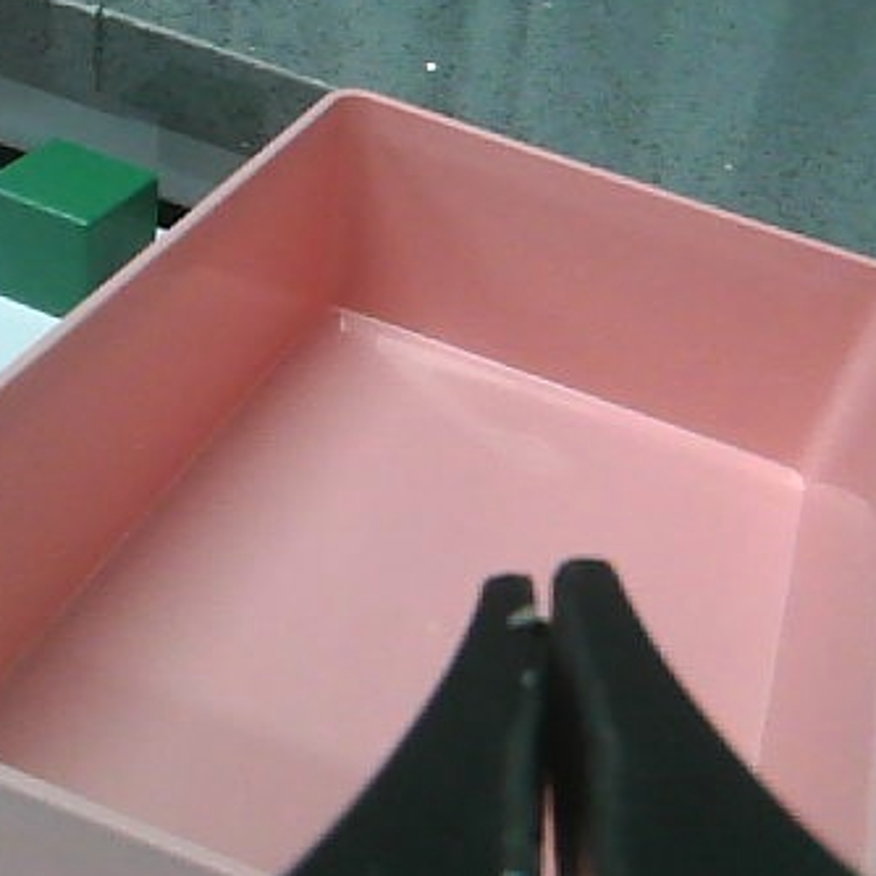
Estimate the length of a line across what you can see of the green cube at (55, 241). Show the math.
Physical size ≈ 6.5 cm
Opposite edges: (35, 304), (86, 150)
Size in pixels = √((86 − 35)² + (304 − 150)²) = 162 px
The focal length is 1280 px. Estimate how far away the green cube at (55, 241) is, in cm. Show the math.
Distance from the camera = focal length × physical size / size in pixels = 1280 × 6.5 / 162 = 51.4 cm
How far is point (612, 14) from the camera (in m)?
0.665
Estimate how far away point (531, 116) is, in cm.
53.7
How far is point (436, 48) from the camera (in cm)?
57.6
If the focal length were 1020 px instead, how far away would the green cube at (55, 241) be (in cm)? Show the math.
Distance from the camera = focal length × physical size / size in pixels = 1020 × 6.5 / 162 = 40.9 cm
